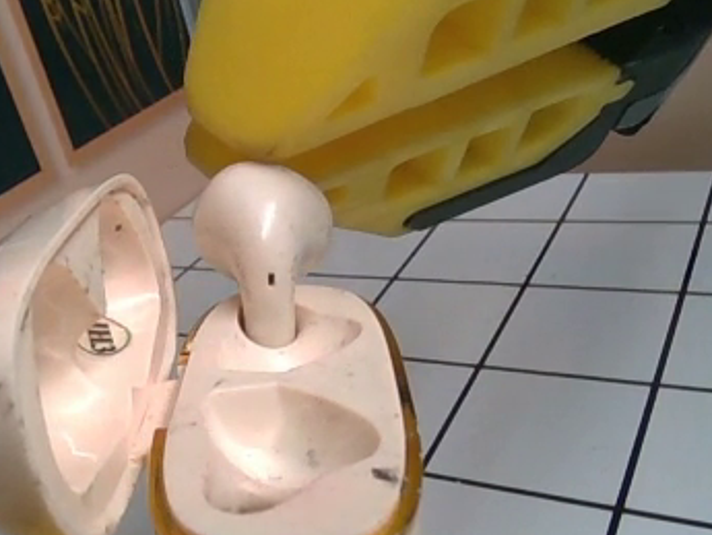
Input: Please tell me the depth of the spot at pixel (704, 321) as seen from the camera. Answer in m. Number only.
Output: 0.509
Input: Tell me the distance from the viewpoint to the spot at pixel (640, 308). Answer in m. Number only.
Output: 0.536
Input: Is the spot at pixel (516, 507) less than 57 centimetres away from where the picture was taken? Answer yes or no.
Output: Yes.
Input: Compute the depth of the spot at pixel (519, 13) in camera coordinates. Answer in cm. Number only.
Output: 10.3
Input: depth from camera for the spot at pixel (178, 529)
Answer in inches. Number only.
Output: 2.4
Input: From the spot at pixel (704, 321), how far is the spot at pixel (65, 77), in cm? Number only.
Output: 55.1
